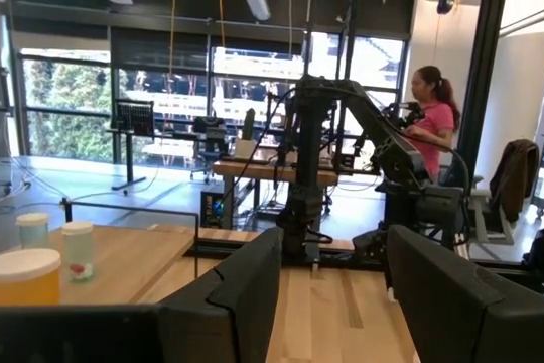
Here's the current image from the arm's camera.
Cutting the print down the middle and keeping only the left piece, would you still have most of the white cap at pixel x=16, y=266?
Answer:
Yes
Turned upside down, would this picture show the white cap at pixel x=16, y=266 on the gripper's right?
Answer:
Yes
